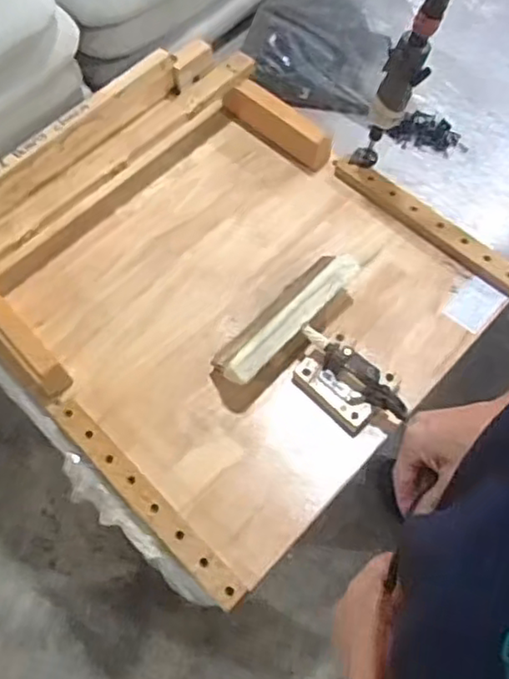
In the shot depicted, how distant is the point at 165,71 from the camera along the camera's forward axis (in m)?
0.948

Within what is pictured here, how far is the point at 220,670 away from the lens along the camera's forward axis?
136.7 cm

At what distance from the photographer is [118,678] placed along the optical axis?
1.363 meters

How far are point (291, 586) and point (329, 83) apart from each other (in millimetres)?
999

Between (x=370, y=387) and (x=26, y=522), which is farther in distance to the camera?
(x=26, y=522)

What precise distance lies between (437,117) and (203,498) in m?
0.663

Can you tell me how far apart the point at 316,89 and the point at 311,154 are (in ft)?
0.425

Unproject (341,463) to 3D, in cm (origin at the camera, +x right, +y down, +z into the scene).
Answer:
(10.2, 14.4, 78.0)

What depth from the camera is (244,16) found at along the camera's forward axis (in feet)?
3.438

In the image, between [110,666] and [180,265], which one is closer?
[180,265]

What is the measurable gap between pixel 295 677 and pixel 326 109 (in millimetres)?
1084

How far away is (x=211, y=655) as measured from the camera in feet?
4.542

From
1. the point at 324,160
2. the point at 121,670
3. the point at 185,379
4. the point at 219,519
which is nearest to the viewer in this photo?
the point at 219,519

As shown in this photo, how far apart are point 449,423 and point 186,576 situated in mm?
340

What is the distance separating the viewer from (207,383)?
2.650 ft

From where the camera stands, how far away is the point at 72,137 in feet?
2.999

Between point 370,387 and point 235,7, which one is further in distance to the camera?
point 235,7

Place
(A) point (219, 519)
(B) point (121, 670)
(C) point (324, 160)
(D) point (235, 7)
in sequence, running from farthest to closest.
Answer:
(B) point (121, 670) → (D) point (235, 7) → (C) point (324, 160) → (A) point (219, 519)

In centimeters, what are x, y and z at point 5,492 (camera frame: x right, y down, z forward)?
(-56.4, 34.4, 149.5)

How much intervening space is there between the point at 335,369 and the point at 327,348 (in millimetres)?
27

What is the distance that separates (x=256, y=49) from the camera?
0.980 meters

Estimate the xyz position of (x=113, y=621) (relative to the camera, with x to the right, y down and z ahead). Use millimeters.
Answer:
(-294, 586, 1408)

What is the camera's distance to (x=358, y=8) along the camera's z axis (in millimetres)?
906
